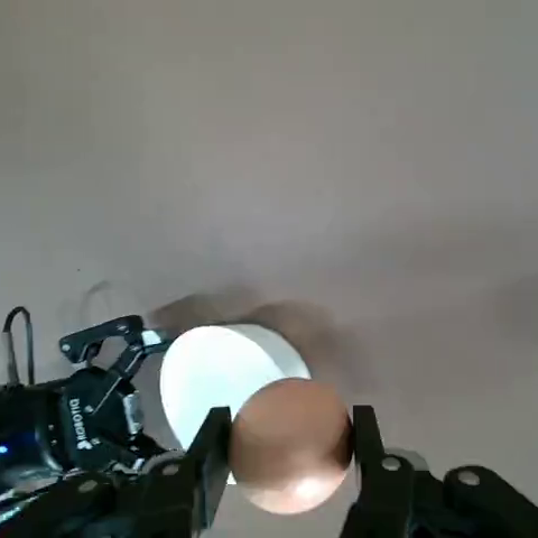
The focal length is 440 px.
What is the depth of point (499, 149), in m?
0.236
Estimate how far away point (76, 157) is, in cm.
40.7
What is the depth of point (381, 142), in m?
0.266
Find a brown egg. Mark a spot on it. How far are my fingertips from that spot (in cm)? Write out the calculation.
Where the fingertips would meet: pixel (294, 423), depth ≈ 15.6 cm
Brown egg: pixel (290, 453), depth ≈ 12.8 cm
Ahead = object depth - fingertip depth = 12.8 - 15.6 = -2.8 cm
Right of the fingertips ≈ 0.0 cm
Down from the fingertips ≈ -0.1 cm
Distance = sqrt(ahead^2 + right^2 + down^2) = sqrt((-2.8)^2 + 0.0^2 + (-0.1)^2) = 2.8 cm
